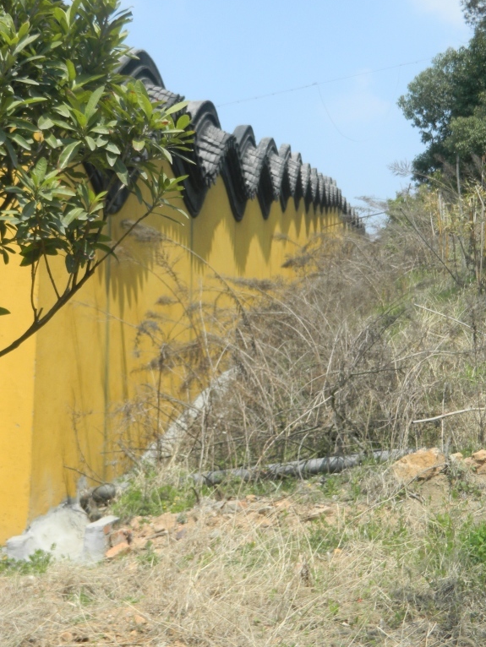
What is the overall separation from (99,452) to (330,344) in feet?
6.02

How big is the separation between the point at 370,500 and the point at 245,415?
1.18 m

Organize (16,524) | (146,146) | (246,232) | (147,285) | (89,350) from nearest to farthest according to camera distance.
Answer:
(146,146) → (16,524) → (89,350) → (147,285) → (246,232)

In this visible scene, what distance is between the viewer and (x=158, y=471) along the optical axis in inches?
232

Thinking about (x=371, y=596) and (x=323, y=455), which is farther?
(x=323, y=455)

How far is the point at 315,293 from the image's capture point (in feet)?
29.5

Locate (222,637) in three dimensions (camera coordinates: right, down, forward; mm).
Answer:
(-88, 1367, 3744)

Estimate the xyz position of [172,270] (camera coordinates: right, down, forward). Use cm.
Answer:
(-60, -45, 737)

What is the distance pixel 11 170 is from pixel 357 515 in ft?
9.36

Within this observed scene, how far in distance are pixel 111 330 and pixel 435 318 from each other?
311cm

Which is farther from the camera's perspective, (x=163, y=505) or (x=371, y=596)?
(x=163, y=505)

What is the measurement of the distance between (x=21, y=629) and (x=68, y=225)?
2.04 m

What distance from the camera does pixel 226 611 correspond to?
3915 millimetres

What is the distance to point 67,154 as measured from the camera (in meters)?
2.70

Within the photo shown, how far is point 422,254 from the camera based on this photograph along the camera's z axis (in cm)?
1120

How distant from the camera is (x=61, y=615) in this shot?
4051 millimetres

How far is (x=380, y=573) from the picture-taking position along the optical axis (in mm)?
4094

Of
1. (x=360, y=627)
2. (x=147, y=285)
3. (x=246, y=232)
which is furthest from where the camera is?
(x=246, y=232)

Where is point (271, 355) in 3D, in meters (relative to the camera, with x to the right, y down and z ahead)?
(0.22, 0.24, 6.51)

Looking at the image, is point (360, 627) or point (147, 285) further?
point (147, 285)

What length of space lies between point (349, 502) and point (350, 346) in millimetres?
1352

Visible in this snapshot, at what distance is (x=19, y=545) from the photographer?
4917 mm

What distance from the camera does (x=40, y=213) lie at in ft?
8.78
